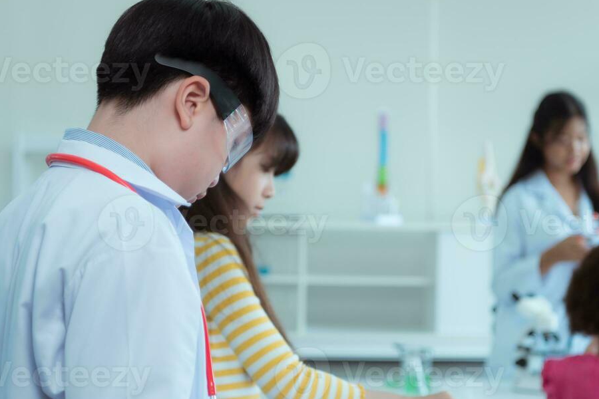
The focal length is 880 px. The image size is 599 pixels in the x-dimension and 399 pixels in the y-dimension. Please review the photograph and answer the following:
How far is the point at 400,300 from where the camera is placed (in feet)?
13.9

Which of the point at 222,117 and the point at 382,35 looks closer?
the point at 222,117

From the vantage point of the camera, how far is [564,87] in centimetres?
426

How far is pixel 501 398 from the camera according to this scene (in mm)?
2409

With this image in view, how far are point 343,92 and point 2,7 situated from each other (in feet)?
5.20

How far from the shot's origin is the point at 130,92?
0.88 meters

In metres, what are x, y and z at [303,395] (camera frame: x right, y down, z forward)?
(0.01, 0.30, 1.34)

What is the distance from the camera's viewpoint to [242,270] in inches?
56.2

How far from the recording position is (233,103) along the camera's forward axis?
0.89 meters

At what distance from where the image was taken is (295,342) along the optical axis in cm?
389

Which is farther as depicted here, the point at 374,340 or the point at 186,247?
the point at 374,340

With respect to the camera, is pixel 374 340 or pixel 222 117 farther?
pixel 374 340

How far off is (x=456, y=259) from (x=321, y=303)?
71 cm

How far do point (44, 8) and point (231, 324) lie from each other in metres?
3.10

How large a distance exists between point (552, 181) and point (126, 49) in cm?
251

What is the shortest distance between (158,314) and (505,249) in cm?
249

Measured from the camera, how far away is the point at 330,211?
4.19 metres

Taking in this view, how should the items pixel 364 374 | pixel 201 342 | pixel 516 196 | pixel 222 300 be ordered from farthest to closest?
1. pixel 364 374
2. pixel 516 196
3. pixel 222 300
4. pixel 201 342

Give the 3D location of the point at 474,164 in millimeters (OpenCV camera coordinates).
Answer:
(855, -170, 4242)

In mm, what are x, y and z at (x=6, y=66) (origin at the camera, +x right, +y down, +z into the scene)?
(-1325, -598, 4086)

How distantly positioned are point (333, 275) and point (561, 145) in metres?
1.48

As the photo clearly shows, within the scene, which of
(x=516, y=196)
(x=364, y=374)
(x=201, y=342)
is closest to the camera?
(x=201, y=342)

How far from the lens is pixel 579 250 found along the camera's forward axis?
273 cm
